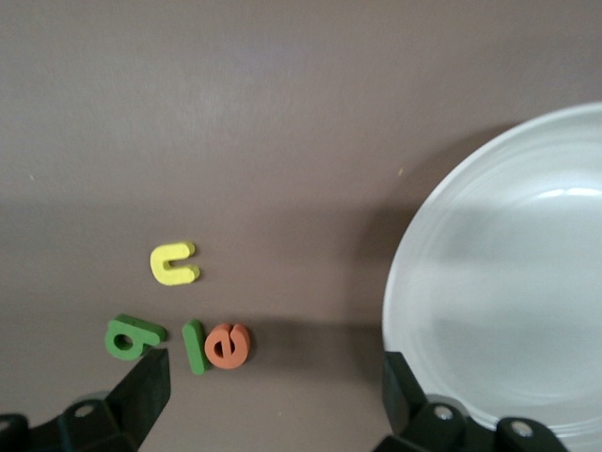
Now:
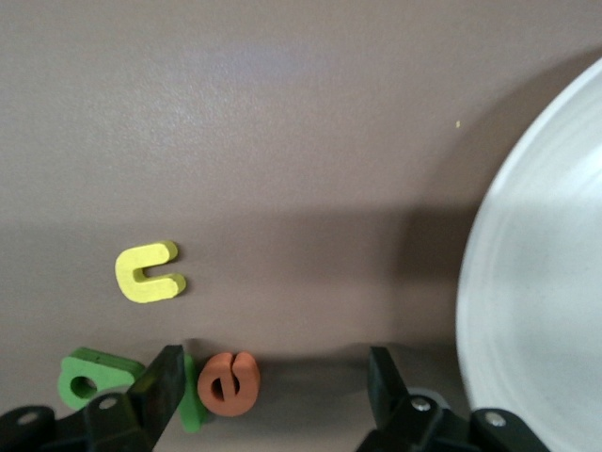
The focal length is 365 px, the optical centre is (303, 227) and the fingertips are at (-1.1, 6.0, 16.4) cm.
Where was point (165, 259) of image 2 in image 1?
[186, 255]
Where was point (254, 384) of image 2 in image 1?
[245, 347]
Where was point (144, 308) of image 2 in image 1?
[169, 289]
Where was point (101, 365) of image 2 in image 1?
[136, 327]
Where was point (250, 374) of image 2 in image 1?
[243, 339]
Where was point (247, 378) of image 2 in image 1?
[240, 342]
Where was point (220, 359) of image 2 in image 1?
[221, 328]
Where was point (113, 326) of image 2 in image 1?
[145, 300]
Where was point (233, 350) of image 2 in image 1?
[231, 321]
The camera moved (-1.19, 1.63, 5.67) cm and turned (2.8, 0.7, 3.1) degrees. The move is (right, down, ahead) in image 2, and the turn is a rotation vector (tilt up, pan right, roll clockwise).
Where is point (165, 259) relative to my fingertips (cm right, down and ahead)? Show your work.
In image 1: (186, 255)
Lens distortion: small
With the camera's turn undone = (186, 255) rotated by (-2.8, -0.7, -3.1) degrees = (183, 280)
Parallax in y = 280 - 259 = 21 px
Pixels from centre = 280 - 227 = 53 px
Depth = (focal length × move down - pixels from centre × move ahead) / parallax = (365 × 1.63 - 53 × 5.67) / 21 = (594.95 - 300.51) / 21 = 294.44 / 21 = 14.0 cm
Right of the camera = (x - centre x) × depth / focal length = (165 - 303) × 14.0 / 365 = -5.3 cm
Down from the camera = (y - centre y) × depth / focal length = (259 - 227) × 14.0 / 365 = 1.2 cm
From the fingertips = (right, down, depth) - fingertips = (-5.3, 1.2, 14.0) - (-1.1, 6.0, 16.4) = (-4.2, -4.8, -2.4) cm
Between the fingers? no
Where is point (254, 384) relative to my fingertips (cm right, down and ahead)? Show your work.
In image 1: (245, 347)
Lens distortion: small, but there's too little parallax to triangulate reliably
Estimated depth ≈ 15.0 cm
Right of the camera = (x - centre x) × depth / focal length = (254 - 303) × 15.0 / 365 = -2.0 cm
Down from the camera = (y - centre y) × depth / focal length = (384 - 227) × 15.0 / 365 = 6.5 cm
From the fingertips = (right, down, depth) - fingertips = (-2.0, 6.5, 15.0) - (-1.1, 6.0, 16.4) = (-0.9, 0.5, -1.4) cm
Between the fingers? yes
